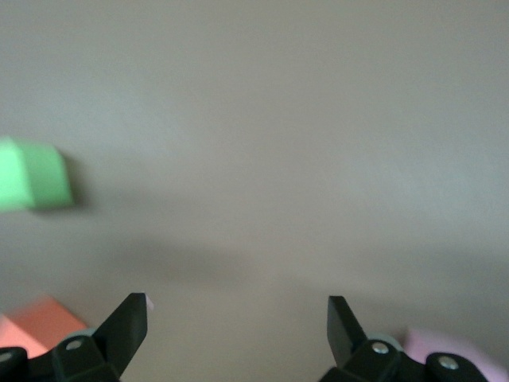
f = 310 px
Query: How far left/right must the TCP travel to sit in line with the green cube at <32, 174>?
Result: About 0.216 m left, I think.
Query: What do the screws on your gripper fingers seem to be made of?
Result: Metal
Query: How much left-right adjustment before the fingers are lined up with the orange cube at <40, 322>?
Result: Around 0.224 m left.
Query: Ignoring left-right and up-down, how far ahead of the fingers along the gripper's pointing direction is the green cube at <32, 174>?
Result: Looks like 0.149 m.
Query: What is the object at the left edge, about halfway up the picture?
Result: A green block
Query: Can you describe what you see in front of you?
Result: A plain grey surface fills most of the view, with a few brightly coloured blocky objects near the edges: a green one at the left, an orange-red one at the lower left and a pinkish-purple one at the lower right. Two black gripper fingers with metal screws reach in from the bottom corners. The picture is somewhat blurry.
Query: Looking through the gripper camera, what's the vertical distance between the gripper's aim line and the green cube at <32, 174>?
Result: Move 0.069 m up.
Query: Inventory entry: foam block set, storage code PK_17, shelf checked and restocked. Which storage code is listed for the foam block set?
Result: The storage code listed is PK_17.
